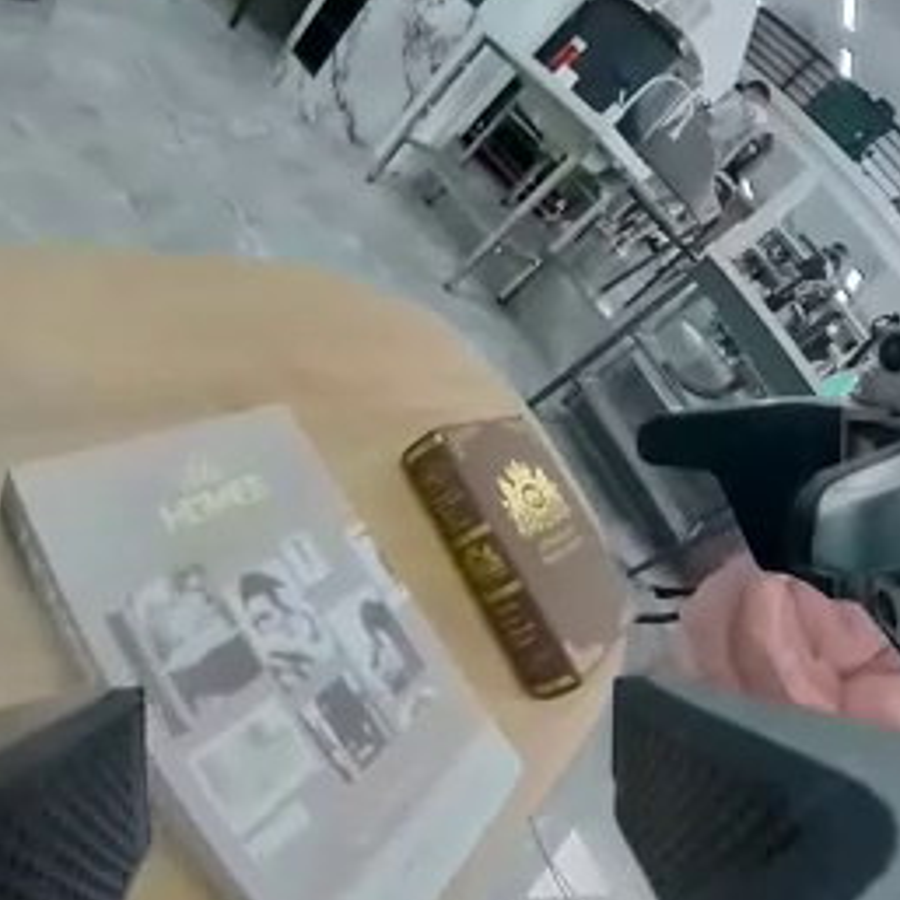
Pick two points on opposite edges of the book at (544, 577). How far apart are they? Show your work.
Actual size ~ 21.2 cm
Endpoints: (461, 426), (593, 665)
Size in the image = sqrt((593 - 461)**2 + (665 - 426)**2) = 273 px
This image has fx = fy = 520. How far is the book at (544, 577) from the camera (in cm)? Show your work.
Depth = focal length * actual size / size in the image = 520 * 21.2 / 273 = 40.4 cm
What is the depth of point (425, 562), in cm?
38.0
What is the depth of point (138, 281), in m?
0.36
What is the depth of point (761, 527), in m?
0.21
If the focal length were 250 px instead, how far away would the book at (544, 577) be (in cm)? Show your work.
Depth = focal length * actual size / size in the image = 250 * 21.2 / 273 = 19.4 cm
